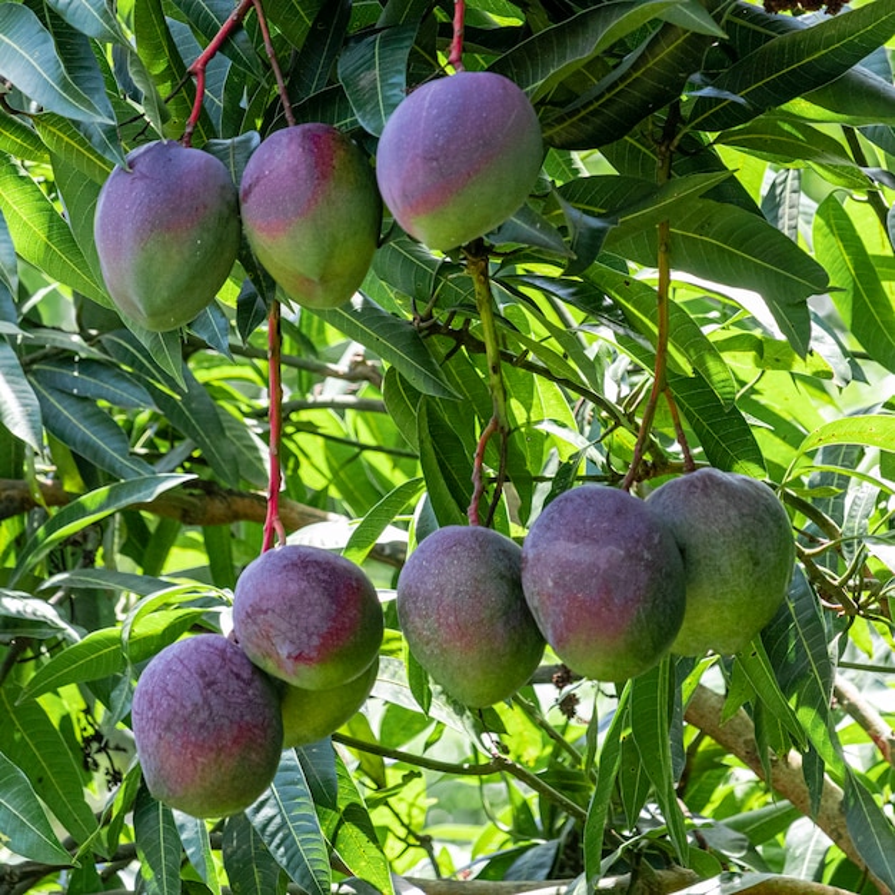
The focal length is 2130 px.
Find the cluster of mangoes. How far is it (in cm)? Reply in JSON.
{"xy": [313, 200], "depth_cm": 117.7}
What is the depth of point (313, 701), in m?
1.28
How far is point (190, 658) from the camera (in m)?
1.24
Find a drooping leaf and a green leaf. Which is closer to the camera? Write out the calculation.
Drooping leaf: pixel (378, 75), depth ≈ 122.9 cm
Green leaf: pixel (738, 259), depth ≈ 138.5 cm
Compare the depths: 122.9 < 138.5
Closer: drooping leaf
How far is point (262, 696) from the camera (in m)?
1.24
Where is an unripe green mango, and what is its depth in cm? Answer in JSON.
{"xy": [604, 582], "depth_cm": 115.1}
